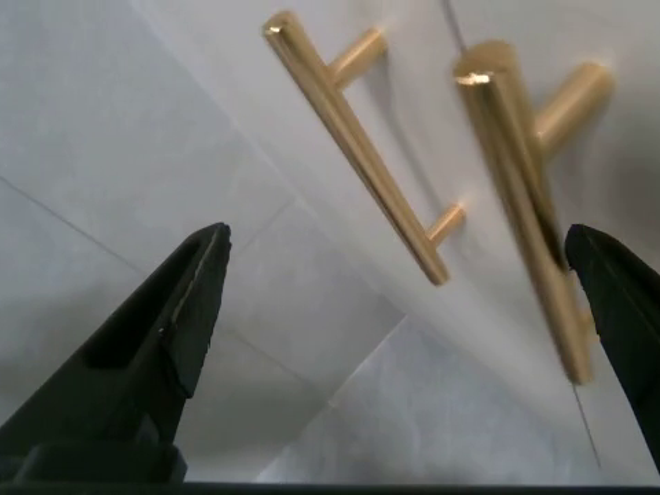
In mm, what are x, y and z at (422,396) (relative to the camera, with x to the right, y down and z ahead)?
(172, 275, 822)

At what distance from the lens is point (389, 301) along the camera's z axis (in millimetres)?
814

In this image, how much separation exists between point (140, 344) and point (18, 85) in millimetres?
440

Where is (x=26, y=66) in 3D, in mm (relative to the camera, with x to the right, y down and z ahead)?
(-270, -162, 427)

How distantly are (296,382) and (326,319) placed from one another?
13.1 cm

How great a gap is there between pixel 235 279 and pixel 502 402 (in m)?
0.47

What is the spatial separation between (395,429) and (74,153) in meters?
0.66

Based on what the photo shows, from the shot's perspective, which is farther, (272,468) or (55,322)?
(272,468)

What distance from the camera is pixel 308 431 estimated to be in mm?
878

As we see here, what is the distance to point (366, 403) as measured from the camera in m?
0.88

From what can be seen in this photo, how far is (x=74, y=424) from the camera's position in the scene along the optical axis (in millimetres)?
83

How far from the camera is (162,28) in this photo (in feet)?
1.48

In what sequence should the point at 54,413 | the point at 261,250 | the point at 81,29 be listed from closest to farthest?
the point at 54,413 → the point at 81,29 → the point at 261,250

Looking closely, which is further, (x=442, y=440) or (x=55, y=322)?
(x=442, y=440)

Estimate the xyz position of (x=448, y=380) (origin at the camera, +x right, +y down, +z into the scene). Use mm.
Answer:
(215, 238, 797)

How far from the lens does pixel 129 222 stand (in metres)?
0.54

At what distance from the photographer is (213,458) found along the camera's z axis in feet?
2.58

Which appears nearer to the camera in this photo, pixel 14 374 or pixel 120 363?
pixel 120 363

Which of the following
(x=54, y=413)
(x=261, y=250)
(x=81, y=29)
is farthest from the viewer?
(x=261, y=250)

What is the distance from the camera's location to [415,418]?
2.660ft

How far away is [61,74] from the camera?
0.44 metres

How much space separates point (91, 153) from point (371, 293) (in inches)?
18.85

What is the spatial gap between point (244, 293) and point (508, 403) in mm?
460
